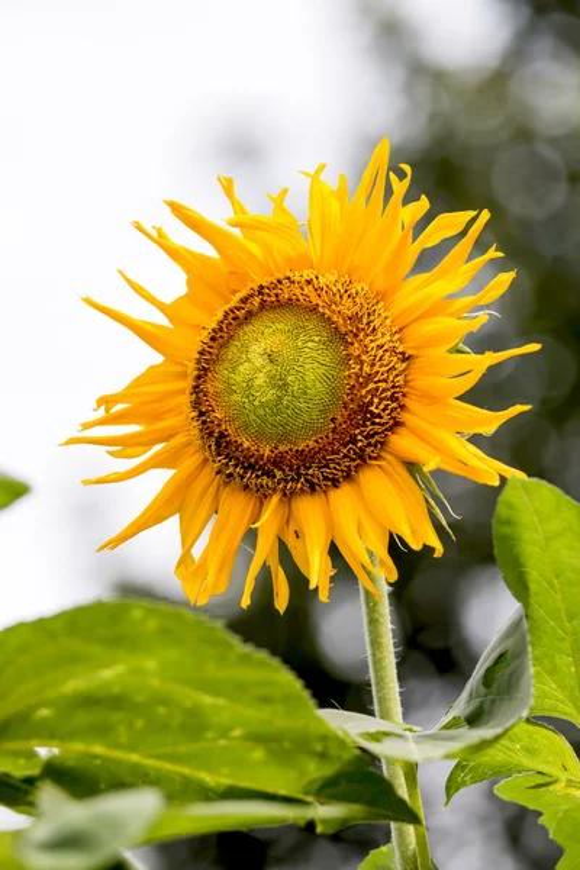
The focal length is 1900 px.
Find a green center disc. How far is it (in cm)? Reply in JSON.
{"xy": [282, 376], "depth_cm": 70.6}
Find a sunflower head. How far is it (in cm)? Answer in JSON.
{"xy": [308, 384], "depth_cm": 70.9}
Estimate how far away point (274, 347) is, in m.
0.73
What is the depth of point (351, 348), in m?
0.72
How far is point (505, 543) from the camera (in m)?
0.51
